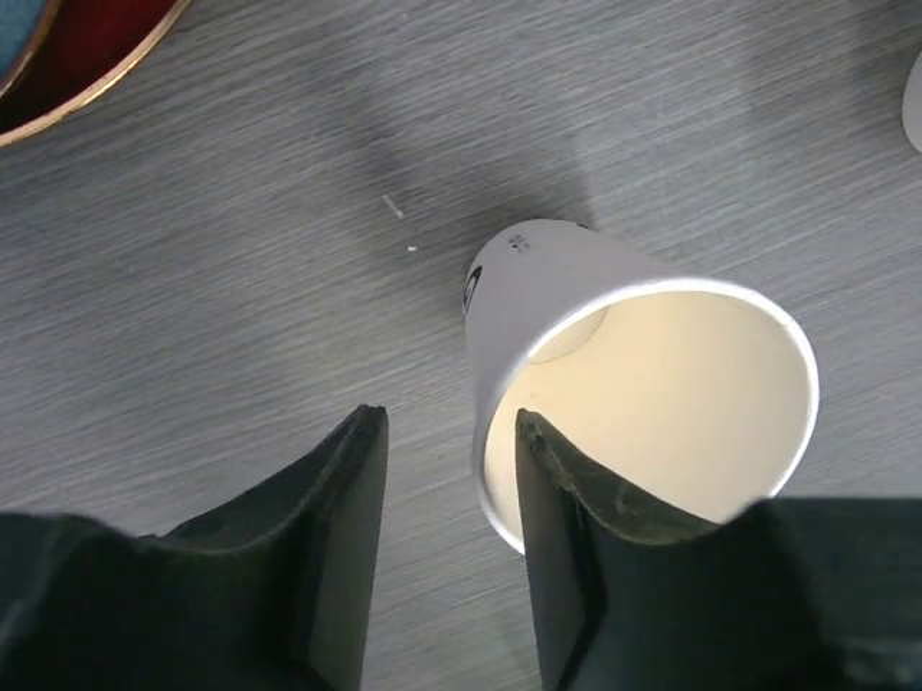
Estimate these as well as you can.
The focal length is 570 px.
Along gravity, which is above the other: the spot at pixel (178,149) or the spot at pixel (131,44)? the spot at pixel (131,44)
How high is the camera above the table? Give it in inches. roughly 8.5 inches
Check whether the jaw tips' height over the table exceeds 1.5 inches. yes
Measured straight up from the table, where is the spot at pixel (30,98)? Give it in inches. roughly 1.0 inches
